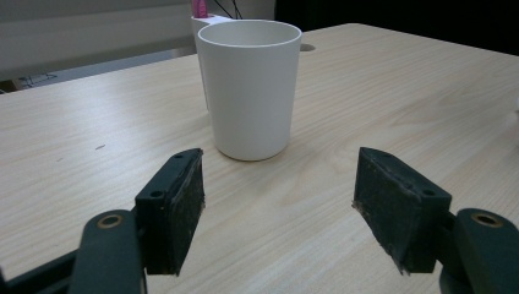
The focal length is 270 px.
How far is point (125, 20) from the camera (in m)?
1.35
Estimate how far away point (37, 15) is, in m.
1.16
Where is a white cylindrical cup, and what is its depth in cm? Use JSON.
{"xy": [250, 86], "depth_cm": 18.1}
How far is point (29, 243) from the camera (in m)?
0.16
